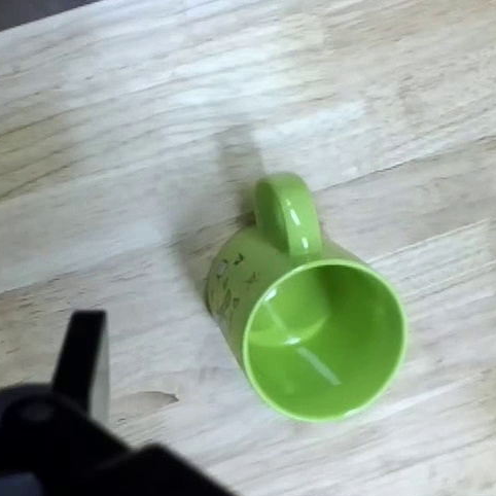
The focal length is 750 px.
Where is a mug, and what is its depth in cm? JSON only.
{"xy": [323, 341], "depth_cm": 45.0}
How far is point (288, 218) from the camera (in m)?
0.370
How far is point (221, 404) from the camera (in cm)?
47.9
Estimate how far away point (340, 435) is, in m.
0.496
